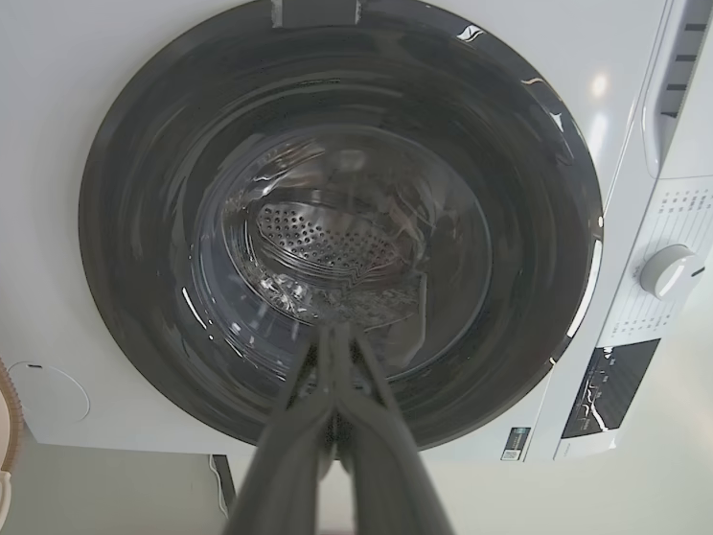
Operator: How far from the camera would you say pixel (202, 377) is? Report lengths in cm. A rough figure will do.
Robot: 56 centimetres
Operator: What's the z-distance of pixel (467, 161) from the camera? Report lengths in cm. A rough figure will do.
Robot: 45 centimetres
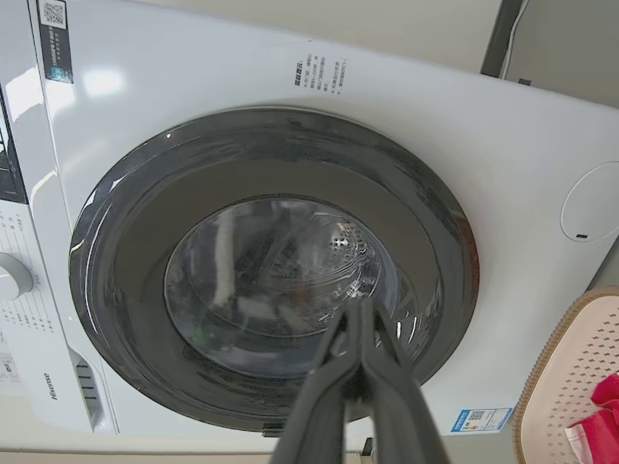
Operator: How far from the camera would you say pixel (504, 370) is? Report lengths in cm. A rough figure will do.
Robot: 59 centimetres
Operator: What's the z-distance of pixel (112, 133) from the camera? Report lengths in cm. A rough figure will do.
Robot: 42 centimetres
